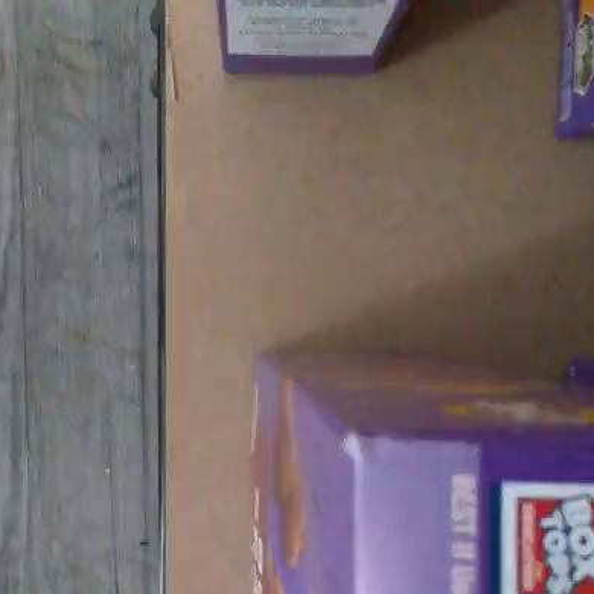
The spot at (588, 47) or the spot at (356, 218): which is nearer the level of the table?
The spot at (356, 218) is lower.
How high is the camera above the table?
The camera is at 29.6 centimetres.
